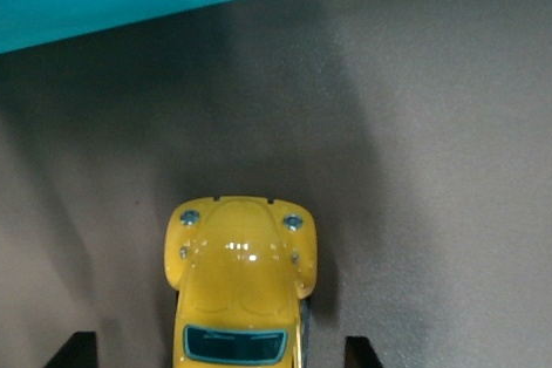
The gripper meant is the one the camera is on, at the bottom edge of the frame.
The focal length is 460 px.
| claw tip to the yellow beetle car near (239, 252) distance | 2 in |
